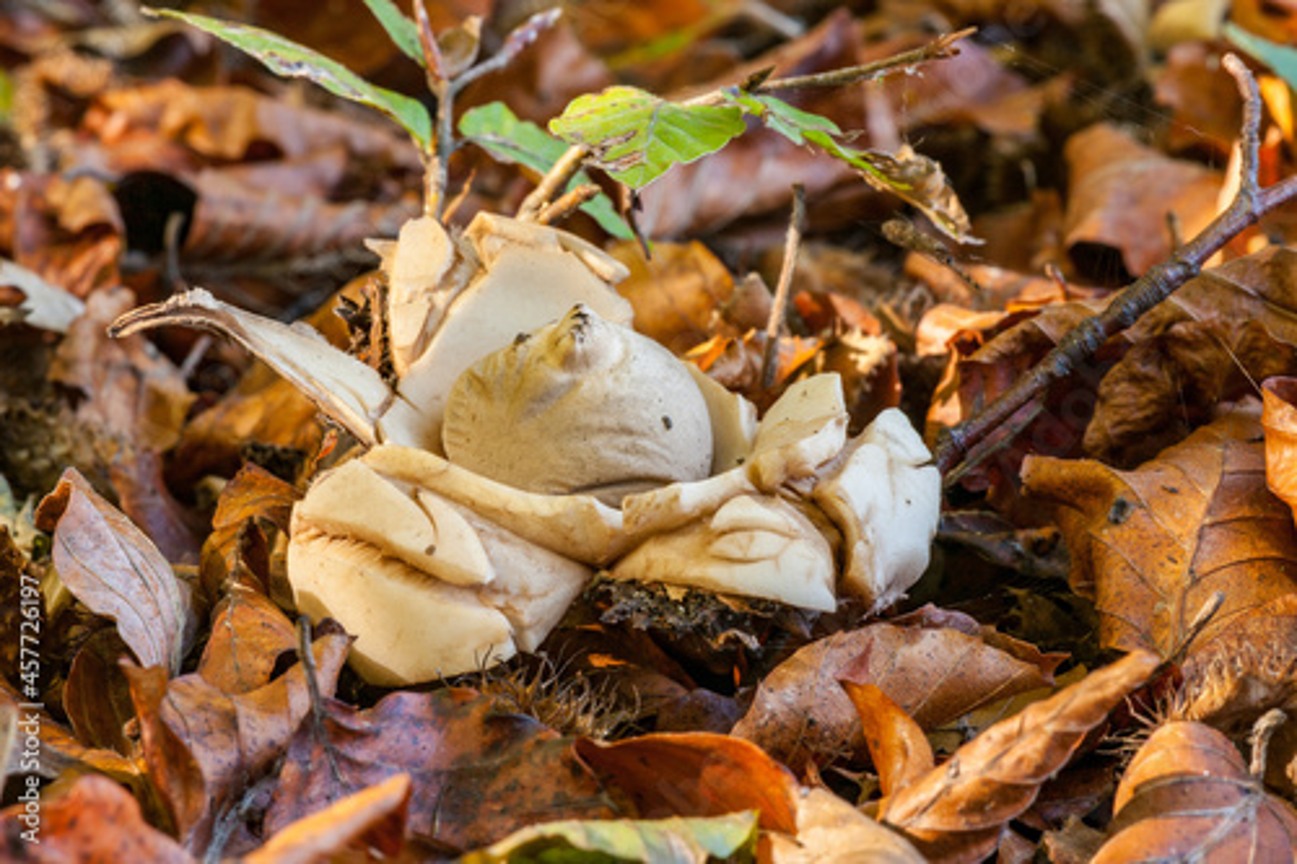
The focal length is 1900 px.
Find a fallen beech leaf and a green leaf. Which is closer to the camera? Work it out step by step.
Fallen beech leaf: at (442, 766), depth ≈ 19.9 cm
Green leaf: at (315, 71), depth ≈ 24.4 cm
Compare the depths: 19.9 < 24.4
Answer: fallen beech leaf
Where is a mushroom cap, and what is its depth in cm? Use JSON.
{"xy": [579, 413], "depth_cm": 21.4}
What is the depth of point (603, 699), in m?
0.21
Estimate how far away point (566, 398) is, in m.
0.21
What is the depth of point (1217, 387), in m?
0.24
